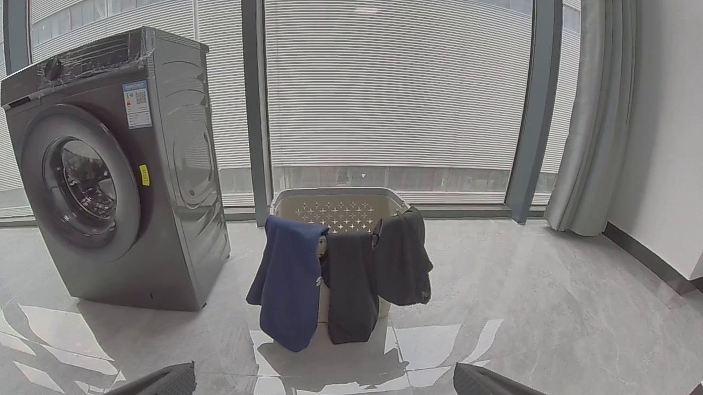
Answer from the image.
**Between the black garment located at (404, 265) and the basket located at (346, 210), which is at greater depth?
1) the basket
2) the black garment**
1

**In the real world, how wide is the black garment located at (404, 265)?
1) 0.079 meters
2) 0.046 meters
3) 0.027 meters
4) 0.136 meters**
4

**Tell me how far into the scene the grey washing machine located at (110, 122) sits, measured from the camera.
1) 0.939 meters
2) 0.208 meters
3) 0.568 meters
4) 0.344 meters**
3

